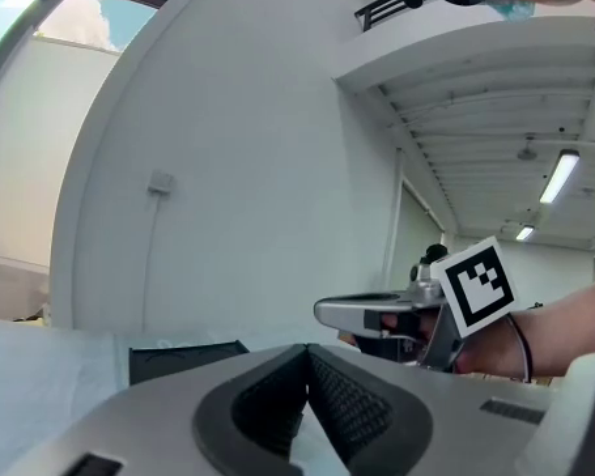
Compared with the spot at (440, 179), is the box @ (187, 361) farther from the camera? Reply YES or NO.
NO.
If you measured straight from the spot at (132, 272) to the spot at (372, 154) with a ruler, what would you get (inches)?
73.6in.
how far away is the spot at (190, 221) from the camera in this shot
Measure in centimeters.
77.5cm.
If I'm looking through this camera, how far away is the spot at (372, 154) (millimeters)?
1646mm.
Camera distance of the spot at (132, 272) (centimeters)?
63.1cm.
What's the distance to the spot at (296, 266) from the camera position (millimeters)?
1158mm.
